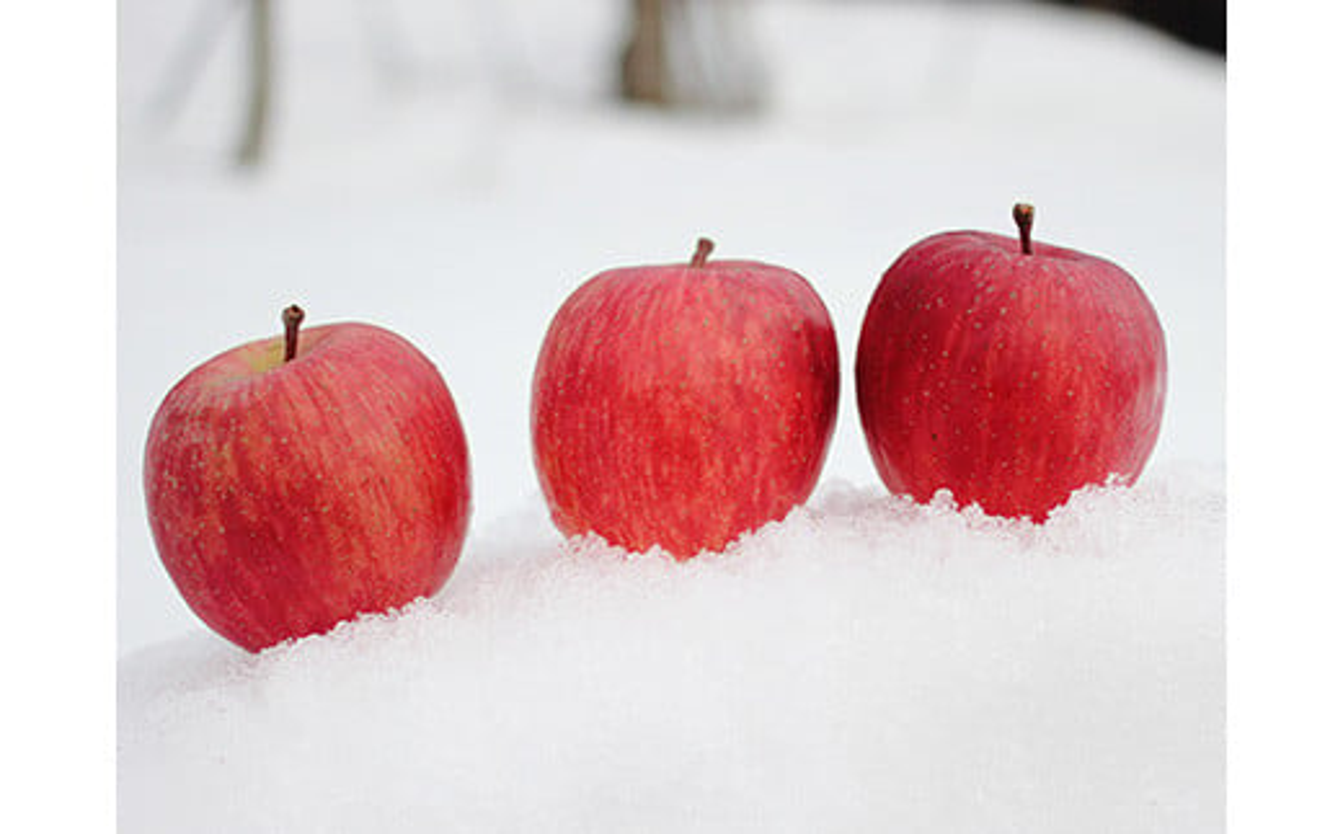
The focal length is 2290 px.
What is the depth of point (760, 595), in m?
0.574
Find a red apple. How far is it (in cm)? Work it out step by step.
Pixel: (308, 481)
Opposite edges: (166, 566), (450, 396)
Apparent size = √((450 - 166)² + (566 - 396)²) = 331 px
True size ≈ 8.3 cm
Depth = focal length × true size / apparent size = 2290 × 8.3 / 331 = 57.4 cm
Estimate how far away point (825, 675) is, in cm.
55.1
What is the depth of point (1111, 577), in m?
0.574
